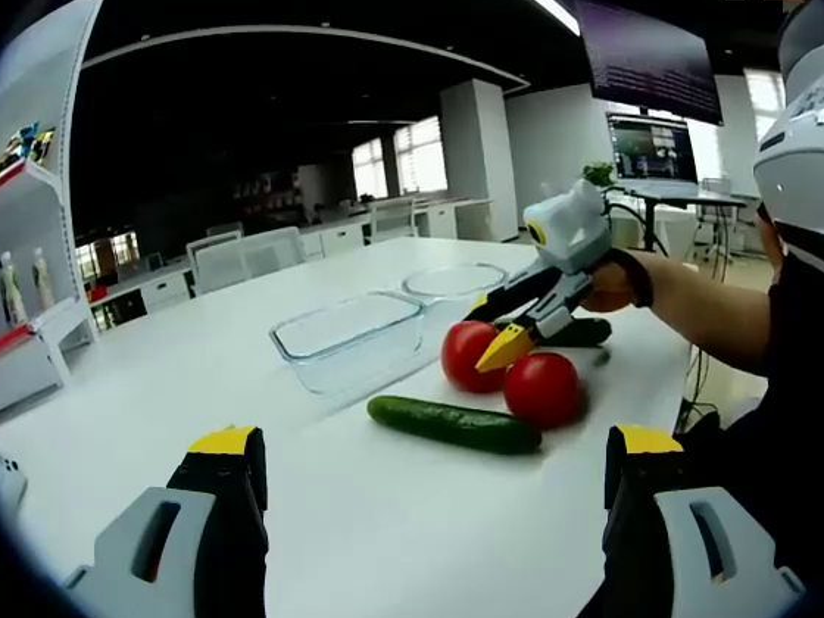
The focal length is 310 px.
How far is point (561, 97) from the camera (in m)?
4.03
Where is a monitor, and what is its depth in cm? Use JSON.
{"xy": [648, 61], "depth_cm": 56.2}
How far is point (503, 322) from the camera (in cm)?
38.3
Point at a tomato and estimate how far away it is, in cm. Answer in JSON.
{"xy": [468, 339], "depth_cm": 29.9}
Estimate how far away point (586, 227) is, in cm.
26.2
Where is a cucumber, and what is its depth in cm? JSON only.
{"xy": [490, 431], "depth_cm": 21.7}
